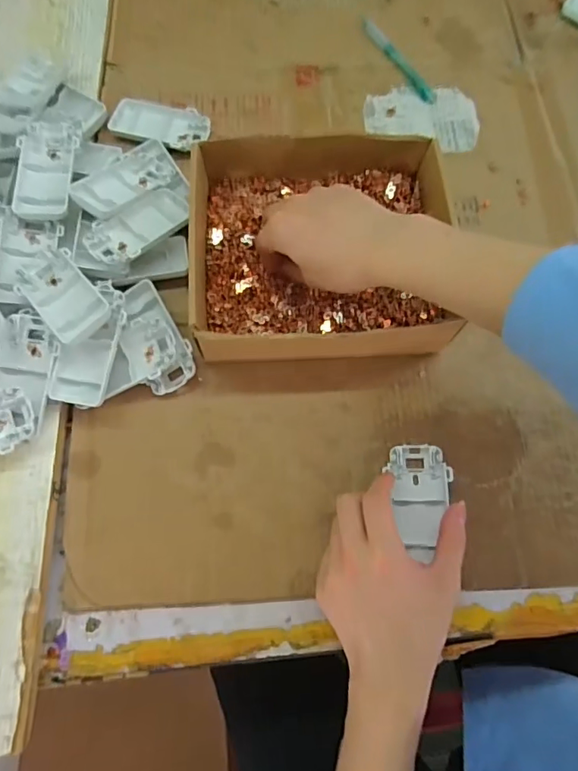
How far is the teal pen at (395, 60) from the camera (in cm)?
54.5
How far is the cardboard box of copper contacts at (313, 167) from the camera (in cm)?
43.3
